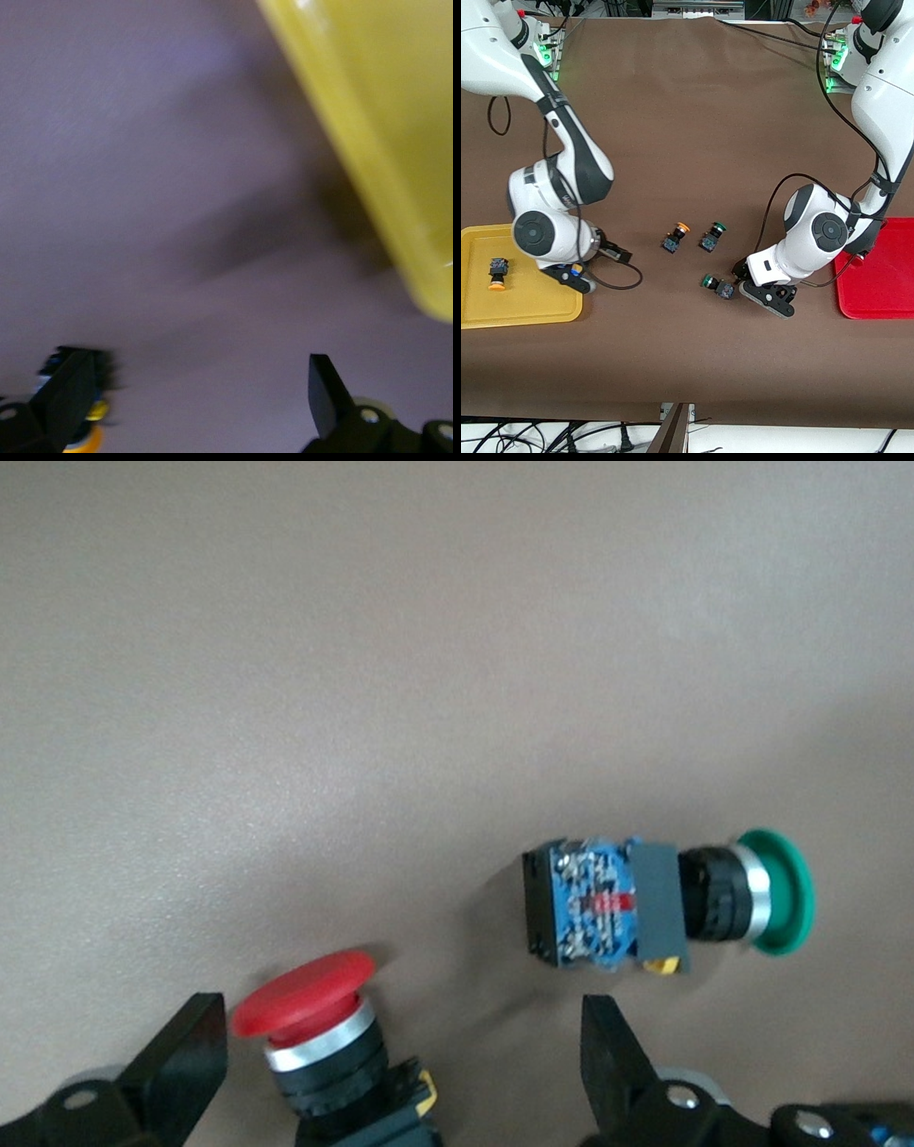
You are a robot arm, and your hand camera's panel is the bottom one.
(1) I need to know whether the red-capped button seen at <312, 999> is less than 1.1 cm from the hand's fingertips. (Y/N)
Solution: N
